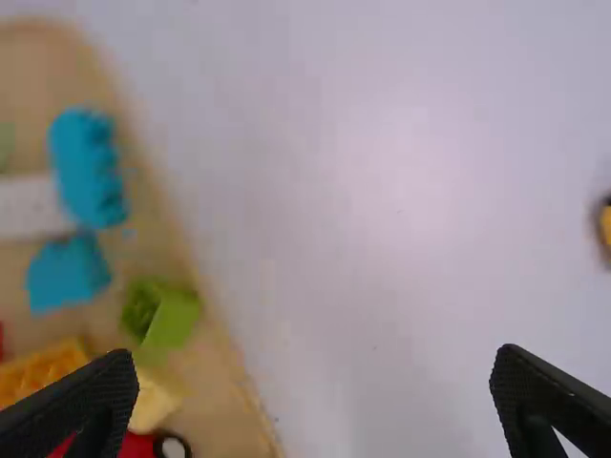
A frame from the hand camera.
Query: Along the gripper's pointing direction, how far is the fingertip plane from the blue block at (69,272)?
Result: 10.4 cm
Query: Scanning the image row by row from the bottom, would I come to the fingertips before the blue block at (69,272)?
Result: yes
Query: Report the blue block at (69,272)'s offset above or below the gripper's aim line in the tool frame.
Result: down by 3.7 cm
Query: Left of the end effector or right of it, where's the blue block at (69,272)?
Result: left
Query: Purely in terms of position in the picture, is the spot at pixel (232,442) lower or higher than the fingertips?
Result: lower
